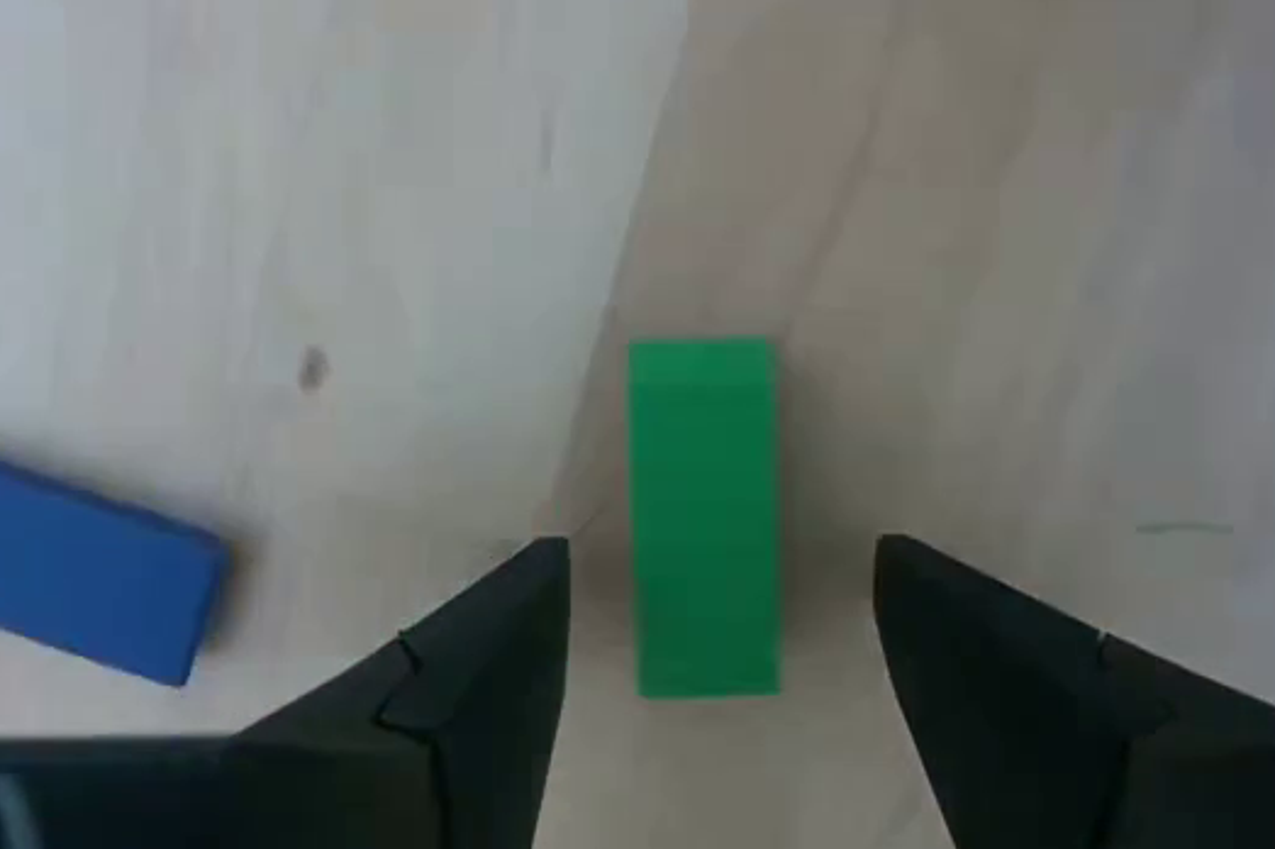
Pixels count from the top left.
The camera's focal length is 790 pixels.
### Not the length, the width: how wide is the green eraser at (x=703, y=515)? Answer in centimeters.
2.0 centimeters

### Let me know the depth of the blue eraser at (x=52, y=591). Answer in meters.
0.112 meters

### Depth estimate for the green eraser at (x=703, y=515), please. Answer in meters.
0.108 meters

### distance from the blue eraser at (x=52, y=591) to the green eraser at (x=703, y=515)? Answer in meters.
0.094 meters

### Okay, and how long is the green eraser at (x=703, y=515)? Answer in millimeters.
50 millimeters

